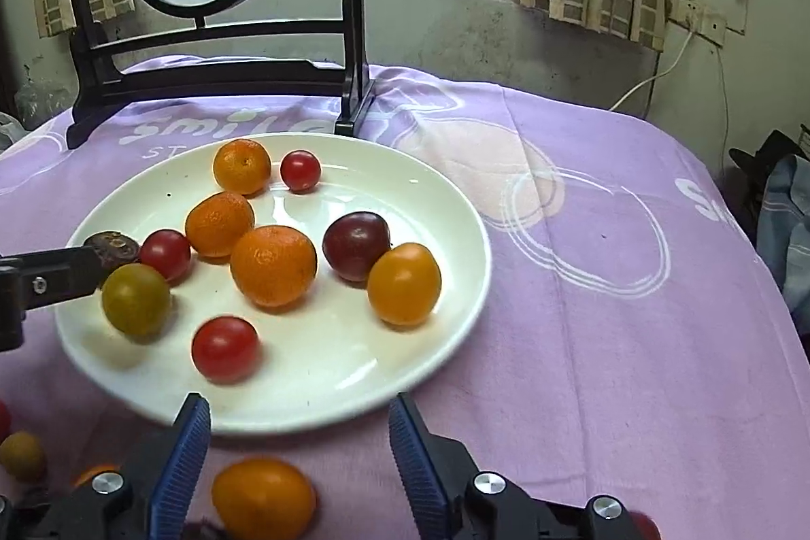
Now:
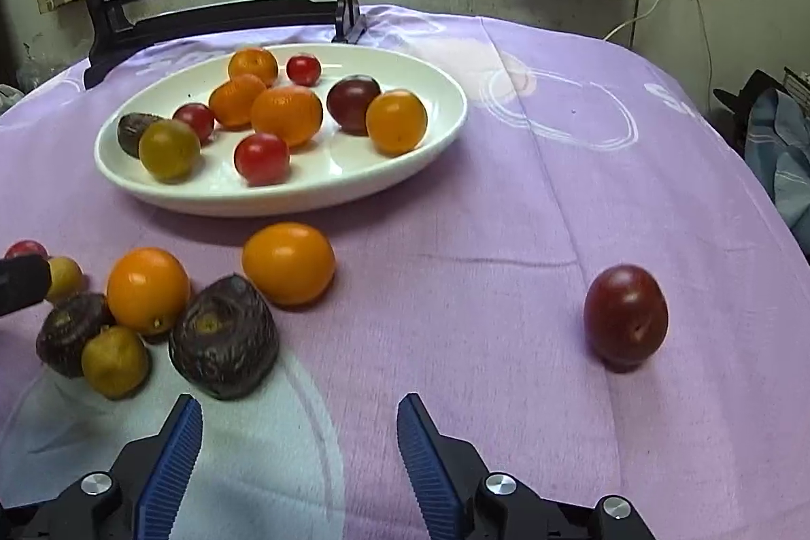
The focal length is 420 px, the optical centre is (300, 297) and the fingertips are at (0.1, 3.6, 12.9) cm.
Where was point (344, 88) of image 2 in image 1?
[345, 228]
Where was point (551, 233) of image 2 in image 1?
[563, 436]
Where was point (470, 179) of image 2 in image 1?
[482, 354]
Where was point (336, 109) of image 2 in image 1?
[334, 254]
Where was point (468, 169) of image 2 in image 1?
[481, 338]
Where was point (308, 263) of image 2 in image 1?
[284, 506]
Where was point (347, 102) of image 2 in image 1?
[347, 249]
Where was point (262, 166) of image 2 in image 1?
[227, 362]
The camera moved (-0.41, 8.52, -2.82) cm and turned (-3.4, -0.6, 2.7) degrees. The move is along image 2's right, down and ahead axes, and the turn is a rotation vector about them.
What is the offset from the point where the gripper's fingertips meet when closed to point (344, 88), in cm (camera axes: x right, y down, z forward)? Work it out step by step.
In image 1: (345, 228)
Lens distortion: too large to triangulate
Depth ≈ 24.6 cm
Right of the camera ≈ 2.8 cm
Down from the camera ≈ -13.5 cm
Offset = (right, down, depth) − fingertips = (2.8, -13.5, 24.6) − (0.1, 3.6, 12.9) = (2.7, -17.1, 11.7) cm
Between the fingers? no
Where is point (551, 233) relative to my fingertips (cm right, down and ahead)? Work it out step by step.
In image 1: (563, 436)
Lens distortion: too large to triangulate
Depth ≈ 19.6 cm
Right of the camera ≈ 13.6 cm
Down from the camera ≈ -3.4 cm
Offset = (right, down, depth) − fingertips = (13.6, -3.4, 19.6) − (0.1, 3.6, 12.9) = (13.5, -7.0, 6.7) cm
Between the fingers? no
